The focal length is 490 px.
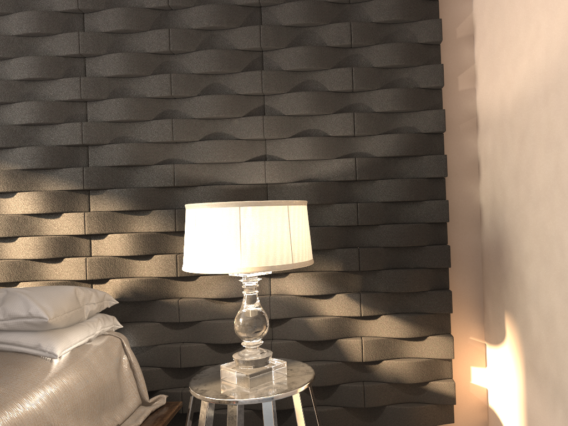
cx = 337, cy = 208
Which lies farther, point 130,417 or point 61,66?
point 61,66

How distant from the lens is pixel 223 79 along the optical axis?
218 cm

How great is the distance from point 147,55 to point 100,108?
32cm

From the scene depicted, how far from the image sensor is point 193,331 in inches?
85.6

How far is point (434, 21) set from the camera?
2146mm

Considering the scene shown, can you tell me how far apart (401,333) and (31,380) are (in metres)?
1.37

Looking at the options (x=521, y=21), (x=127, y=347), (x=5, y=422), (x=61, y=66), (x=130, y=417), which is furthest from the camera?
(x=61, y=66)

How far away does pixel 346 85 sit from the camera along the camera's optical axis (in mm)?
2144

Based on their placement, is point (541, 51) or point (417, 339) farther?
point (417, 339)

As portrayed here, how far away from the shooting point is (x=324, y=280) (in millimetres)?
2138

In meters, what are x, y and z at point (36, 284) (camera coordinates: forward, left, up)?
(2.14, 1.32, -0.33)

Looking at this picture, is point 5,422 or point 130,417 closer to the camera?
point 5,422

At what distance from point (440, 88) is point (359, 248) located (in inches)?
31.5

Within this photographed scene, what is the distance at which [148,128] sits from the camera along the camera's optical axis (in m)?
2.17

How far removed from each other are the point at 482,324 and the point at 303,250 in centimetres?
103

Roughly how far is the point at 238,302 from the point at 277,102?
2.96ft

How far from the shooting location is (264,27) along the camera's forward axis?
215 centimetres

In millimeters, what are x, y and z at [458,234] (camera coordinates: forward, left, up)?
(2227, -551, -122)

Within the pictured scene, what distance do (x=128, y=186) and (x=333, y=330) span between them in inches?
43.8

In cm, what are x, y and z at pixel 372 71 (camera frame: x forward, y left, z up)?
(216, -15, 60)

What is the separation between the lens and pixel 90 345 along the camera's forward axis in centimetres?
187

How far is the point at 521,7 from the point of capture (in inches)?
63.7

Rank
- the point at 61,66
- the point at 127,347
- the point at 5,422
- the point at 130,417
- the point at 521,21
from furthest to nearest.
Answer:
the point at 61,66
the point at 127,347
the point at 130,417
the point at 521,21
the point at 5,422
